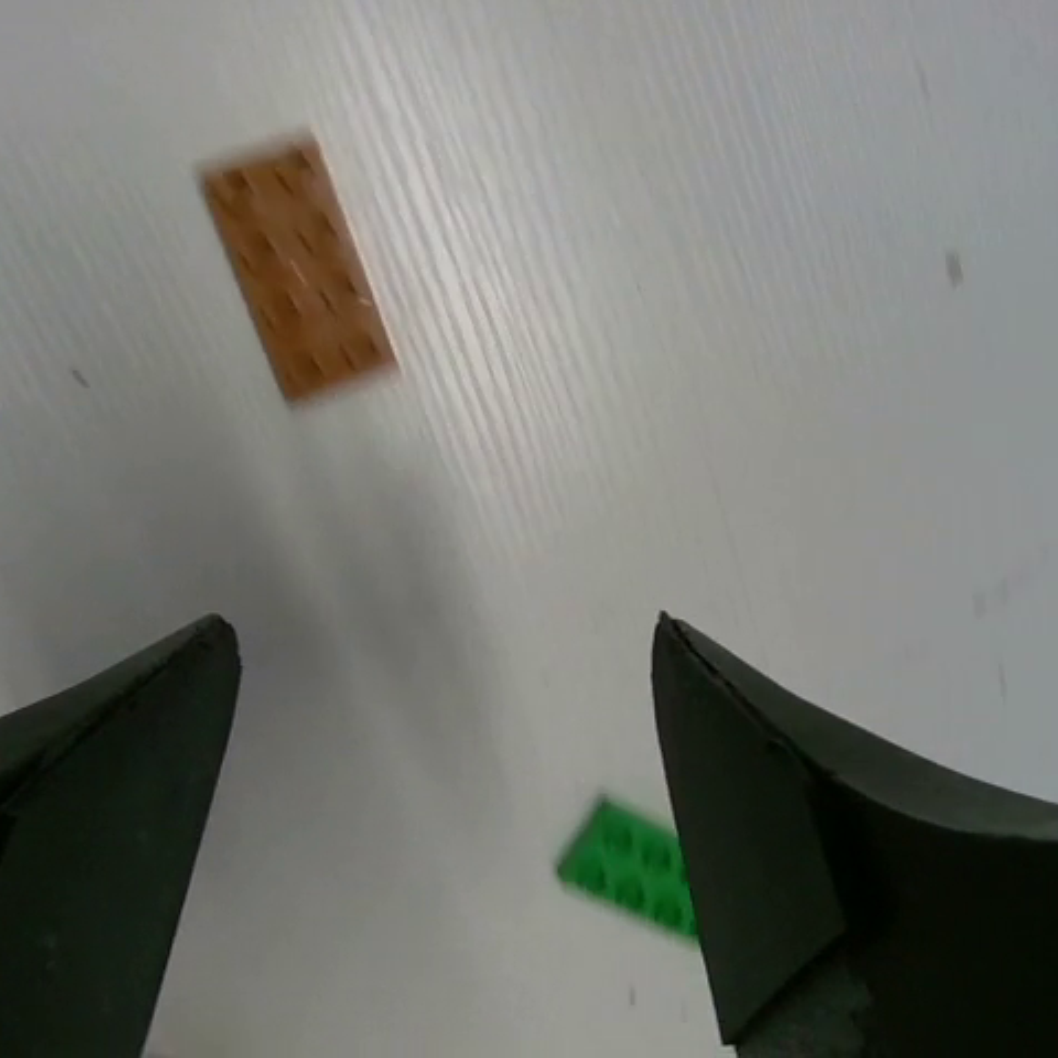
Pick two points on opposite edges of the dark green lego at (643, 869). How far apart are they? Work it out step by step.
Physical size ≈ 3.0 cm
Edge pixels: (625, 909), (663, 827)
Size in pixels = √((663 − 625)² + (909 − 827)²) = 90 px
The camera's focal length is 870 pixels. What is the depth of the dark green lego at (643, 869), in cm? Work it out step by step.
Depth = focal length × physical size / size in pixels = 870 × 3.0 / 90 = 29.0 cm
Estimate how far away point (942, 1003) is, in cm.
6.2
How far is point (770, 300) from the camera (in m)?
0.26
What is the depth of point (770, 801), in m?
0.09
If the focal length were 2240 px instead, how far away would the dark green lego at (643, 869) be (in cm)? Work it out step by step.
Depth = focal length × physical size / size in pixels = 2240 × 3.0 / 90 = 74.7 cm
